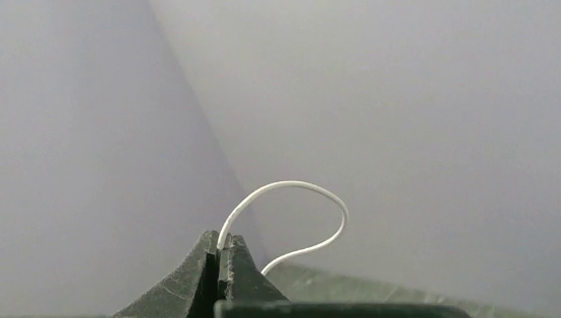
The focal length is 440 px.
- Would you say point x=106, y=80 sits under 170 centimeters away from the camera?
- yep
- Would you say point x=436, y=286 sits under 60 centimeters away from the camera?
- nope
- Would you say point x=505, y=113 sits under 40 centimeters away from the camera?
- nope
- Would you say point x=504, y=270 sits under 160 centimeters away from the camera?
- yep
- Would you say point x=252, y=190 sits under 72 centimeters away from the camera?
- nope
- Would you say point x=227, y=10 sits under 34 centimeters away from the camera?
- nope
